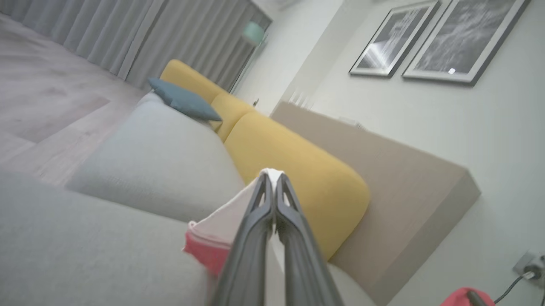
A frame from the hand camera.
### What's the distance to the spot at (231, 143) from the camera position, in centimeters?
approximately 149.5 cm

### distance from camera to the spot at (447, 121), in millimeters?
approximately 1004 mm

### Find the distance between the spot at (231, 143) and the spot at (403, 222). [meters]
approximately 1.133 m

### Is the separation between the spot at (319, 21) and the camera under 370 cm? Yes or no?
yes

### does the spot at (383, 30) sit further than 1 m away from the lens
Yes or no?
yes

